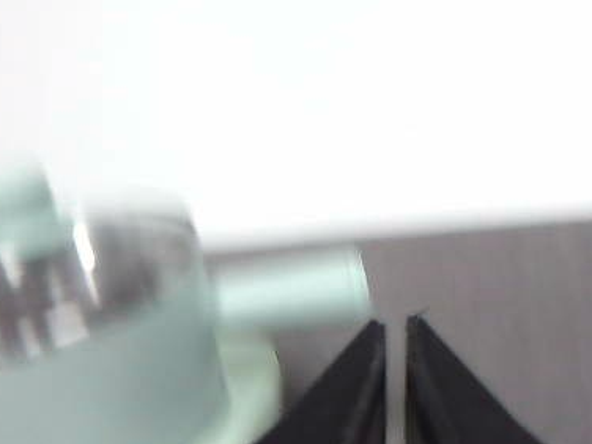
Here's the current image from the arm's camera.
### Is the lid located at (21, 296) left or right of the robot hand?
Hmm, left.

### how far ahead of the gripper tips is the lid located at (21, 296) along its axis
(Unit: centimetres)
Something like 20.4 centimetres.

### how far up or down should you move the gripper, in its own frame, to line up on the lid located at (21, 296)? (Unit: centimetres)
It's 11.4 centimetres down.

